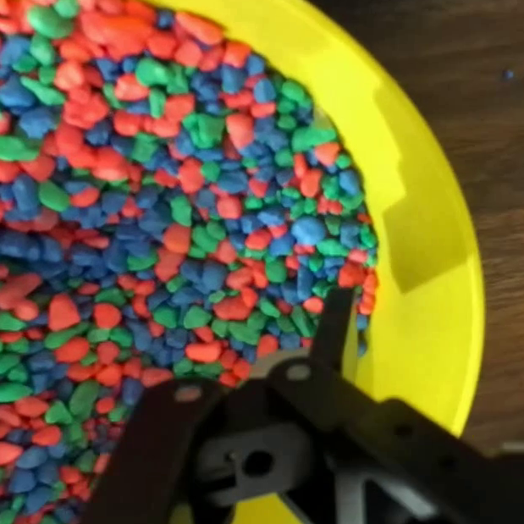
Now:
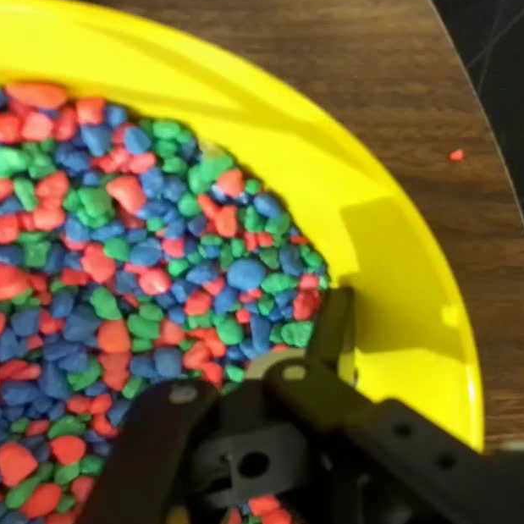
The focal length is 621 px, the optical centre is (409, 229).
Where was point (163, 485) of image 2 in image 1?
on the gripper
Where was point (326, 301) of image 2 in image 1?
moved
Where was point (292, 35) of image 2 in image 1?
out of view
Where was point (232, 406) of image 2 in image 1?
on the gripper
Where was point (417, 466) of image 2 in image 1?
on the gripper
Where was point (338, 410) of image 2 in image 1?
on the gripper
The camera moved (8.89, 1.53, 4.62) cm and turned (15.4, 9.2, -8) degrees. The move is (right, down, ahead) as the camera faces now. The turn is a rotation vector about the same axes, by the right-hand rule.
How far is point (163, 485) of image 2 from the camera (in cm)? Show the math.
In image 1: it moves with the camera, so can't triangulate
Depth ~ 8.6 cm
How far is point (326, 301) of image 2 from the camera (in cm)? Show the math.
In image 1: it moved, so can't triangulate
Depth ~ 14.7 cm
